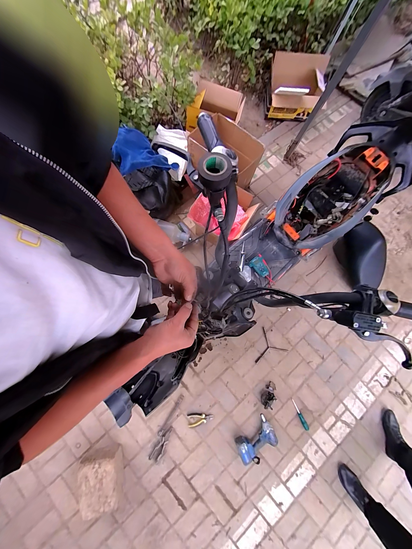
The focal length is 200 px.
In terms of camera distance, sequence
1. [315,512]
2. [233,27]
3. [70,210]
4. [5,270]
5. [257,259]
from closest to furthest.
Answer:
[5,270]
[70,210]
[257,259]
[315,512]
[233,27]

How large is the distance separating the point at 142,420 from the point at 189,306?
129.2 cm

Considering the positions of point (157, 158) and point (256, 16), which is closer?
point (157, 158)

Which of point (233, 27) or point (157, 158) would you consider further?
point (233, 27)

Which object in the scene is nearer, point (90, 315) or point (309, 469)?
point (90, 315)

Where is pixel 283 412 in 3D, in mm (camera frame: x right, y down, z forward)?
(502, 896, 1270)

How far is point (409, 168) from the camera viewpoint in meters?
0.76

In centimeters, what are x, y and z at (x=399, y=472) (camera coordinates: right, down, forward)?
(119.1, 122.5, 120.4)

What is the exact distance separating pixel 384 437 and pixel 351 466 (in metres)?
0.29

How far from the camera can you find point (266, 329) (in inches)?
53.85

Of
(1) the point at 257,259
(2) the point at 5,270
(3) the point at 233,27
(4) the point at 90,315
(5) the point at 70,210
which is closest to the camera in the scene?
(2) the point at 5,270

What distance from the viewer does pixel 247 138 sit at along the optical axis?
1321 millimetres

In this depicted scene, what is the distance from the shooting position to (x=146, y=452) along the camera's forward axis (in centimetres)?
124.0

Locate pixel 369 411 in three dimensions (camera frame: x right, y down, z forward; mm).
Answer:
(1069, 897, 1275)

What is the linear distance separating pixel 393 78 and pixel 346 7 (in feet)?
2.17

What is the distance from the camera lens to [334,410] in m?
1.27

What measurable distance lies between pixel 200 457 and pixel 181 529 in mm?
391

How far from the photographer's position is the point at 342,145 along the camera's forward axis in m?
0.85

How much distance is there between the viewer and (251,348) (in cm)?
134.2

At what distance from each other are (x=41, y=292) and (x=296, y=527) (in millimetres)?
1919

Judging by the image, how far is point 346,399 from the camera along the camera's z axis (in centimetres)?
127.7

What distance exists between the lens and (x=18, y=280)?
15.8cm

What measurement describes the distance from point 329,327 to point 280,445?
2.720 ft
